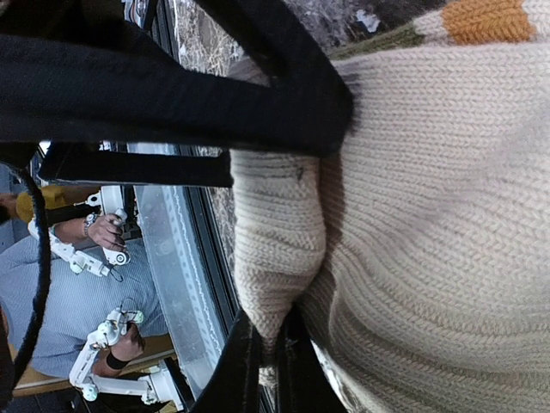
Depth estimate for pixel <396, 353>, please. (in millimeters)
56 mm.

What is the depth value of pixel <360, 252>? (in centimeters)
6.4 cm.

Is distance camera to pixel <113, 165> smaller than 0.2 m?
Yes.

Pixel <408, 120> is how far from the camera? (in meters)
0.050 m.

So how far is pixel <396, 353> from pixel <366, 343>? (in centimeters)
0.9 cm.

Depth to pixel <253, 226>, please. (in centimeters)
6.7 cm.

